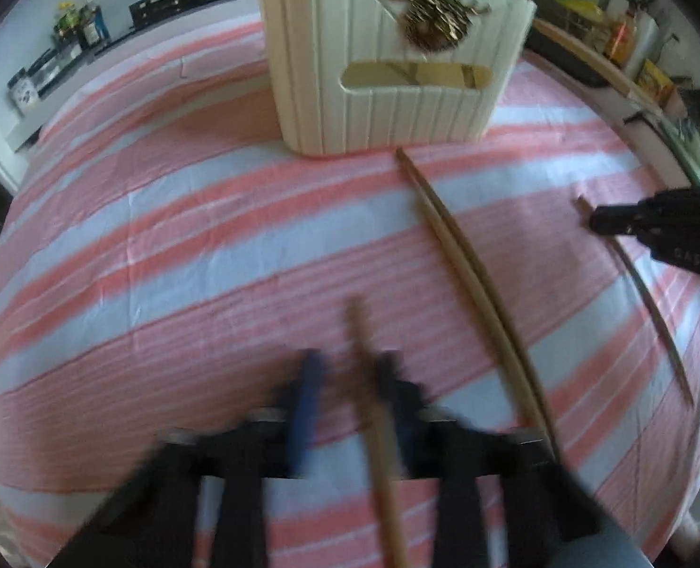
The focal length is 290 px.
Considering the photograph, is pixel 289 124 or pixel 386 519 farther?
pixel 289 124

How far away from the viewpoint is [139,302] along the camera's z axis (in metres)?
0.13

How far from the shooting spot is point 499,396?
0.386 ft

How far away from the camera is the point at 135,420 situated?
0.347 feet

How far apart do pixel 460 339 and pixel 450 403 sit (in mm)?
31

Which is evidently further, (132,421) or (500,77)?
(500,77)

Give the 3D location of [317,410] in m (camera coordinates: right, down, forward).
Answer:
(-0.014, 0.053, 0.114)

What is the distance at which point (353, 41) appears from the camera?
104 mm

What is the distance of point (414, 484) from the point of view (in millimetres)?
102

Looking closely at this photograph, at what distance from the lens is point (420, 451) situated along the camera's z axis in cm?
7.2

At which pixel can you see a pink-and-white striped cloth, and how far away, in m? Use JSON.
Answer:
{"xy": [161, 237], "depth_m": 0.148}

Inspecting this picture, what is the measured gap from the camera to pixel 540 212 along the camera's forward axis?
164 millimetres

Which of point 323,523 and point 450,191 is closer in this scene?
point 323,523

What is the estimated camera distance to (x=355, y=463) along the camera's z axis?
0.11 metres

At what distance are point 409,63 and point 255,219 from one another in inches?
4.87

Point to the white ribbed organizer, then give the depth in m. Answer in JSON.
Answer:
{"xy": [398, 111], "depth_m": 0.152}

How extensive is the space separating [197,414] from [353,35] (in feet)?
0.63

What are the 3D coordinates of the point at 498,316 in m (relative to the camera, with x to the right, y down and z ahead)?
(0.075, 0.016, 0.133)

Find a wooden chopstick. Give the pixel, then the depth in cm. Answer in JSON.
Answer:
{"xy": [358, 323], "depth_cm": 13.2}

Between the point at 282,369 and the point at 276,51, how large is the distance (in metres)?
0.16
